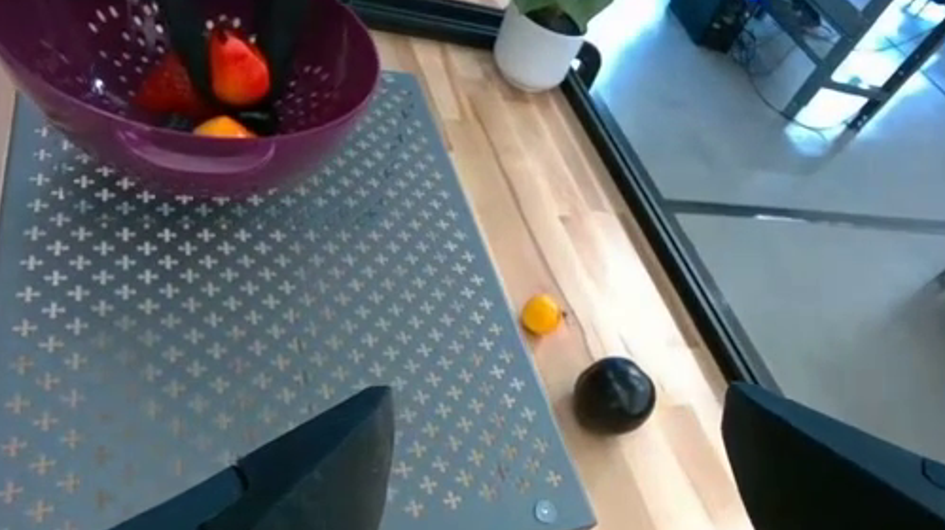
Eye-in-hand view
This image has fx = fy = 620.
Robot self-check: advance 90 cm in gripper direction; still short of the tiny yellow-orange fruit near (542,309)?
no
